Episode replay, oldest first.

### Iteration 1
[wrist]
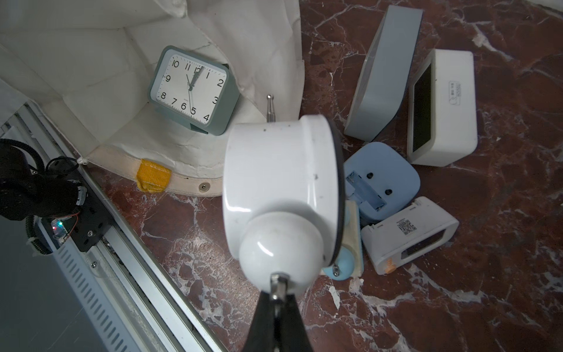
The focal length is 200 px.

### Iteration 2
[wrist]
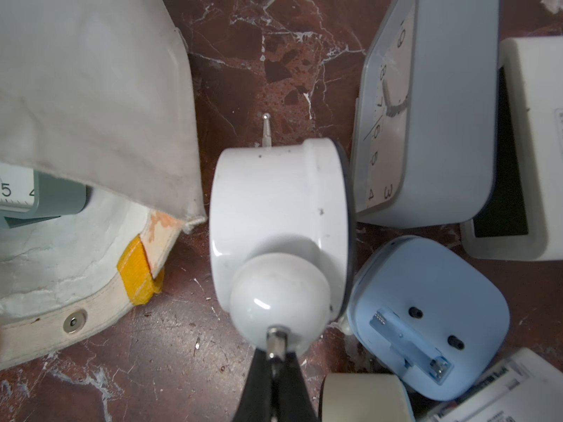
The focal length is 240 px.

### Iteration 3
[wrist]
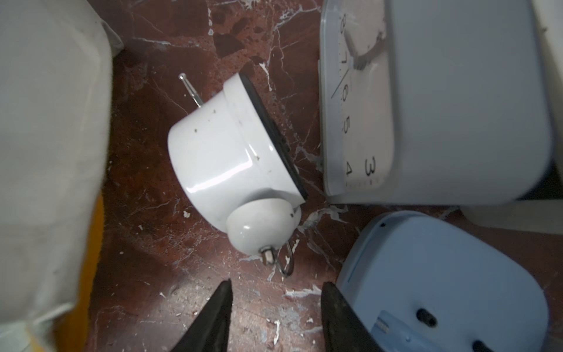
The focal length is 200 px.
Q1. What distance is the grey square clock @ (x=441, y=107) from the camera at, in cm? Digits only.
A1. 5.7

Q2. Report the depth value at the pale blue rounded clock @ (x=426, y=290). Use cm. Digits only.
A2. 10.7

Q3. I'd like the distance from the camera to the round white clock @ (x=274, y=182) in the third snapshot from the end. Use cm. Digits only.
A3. 8.2

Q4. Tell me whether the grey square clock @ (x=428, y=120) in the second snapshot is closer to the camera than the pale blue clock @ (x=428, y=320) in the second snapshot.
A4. yes

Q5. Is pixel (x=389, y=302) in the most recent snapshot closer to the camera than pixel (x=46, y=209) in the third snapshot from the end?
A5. yes

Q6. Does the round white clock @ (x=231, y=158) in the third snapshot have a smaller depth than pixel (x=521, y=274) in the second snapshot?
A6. yes

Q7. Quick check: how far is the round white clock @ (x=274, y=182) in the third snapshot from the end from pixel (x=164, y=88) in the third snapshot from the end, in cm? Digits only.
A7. 31.1

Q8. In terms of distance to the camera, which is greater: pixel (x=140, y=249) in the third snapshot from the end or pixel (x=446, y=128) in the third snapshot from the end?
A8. pixel (x=140, y=249) in the third snapshot from the end

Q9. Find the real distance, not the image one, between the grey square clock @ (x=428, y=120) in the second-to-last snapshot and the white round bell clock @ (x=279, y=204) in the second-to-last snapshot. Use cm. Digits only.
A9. 9.3

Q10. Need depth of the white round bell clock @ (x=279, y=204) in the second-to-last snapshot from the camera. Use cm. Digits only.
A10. 8.2

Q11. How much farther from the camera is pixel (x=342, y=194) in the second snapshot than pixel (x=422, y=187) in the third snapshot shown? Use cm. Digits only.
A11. 2.1

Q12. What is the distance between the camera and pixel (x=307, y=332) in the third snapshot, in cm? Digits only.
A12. 14.7

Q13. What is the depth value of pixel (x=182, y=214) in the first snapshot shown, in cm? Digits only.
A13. 34.2

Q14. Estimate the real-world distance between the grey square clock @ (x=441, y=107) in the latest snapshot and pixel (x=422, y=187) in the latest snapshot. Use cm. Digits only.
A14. 2.2

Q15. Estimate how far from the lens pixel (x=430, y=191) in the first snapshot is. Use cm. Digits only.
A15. 28.6

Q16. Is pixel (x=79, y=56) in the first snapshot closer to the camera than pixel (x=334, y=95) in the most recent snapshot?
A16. no

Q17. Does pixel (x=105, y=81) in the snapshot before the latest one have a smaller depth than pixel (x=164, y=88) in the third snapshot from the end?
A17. yes

